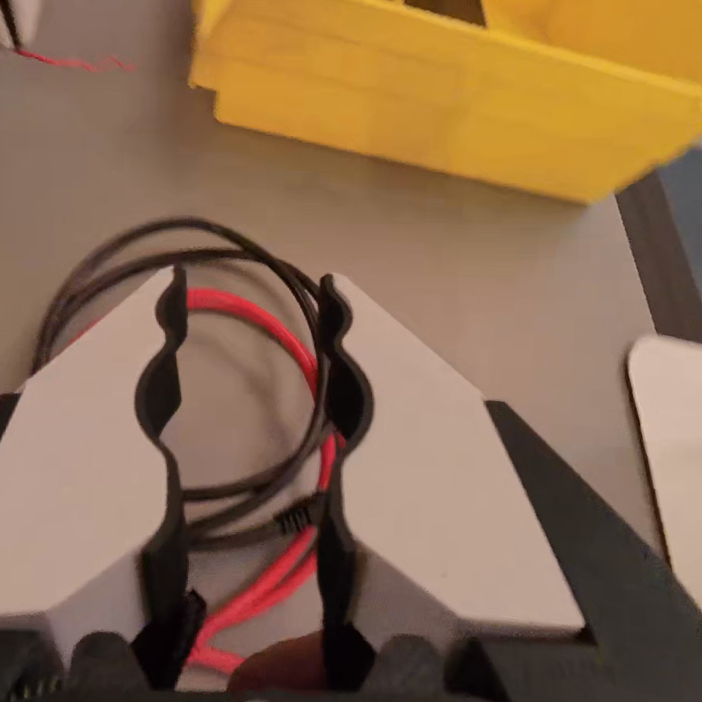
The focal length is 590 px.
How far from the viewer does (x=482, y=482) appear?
3.29 inches

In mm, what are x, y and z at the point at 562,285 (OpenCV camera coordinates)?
(123, -41, 390)

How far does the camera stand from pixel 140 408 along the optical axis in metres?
0.087

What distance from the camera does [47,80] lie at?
0.295m

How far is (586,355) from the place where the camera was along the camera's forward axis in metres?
0.375

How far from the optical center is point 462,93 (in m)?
0.322

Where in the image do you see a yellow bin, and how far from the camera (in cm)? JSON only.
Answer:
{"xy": [449, 59], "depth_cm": 29.7}

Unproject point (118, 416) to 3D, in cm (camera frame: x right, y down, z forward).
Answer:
(-3.6, 1.0, 8.4)

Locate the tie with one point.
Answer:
[76,64]

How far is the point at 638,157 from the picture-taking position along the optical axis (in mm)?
383

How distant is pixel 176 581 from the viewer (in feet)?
0.247

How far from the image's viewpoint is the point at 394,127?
34.6 centimetres

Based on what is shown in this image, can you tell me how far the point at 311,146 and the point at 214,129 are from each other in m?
0.059
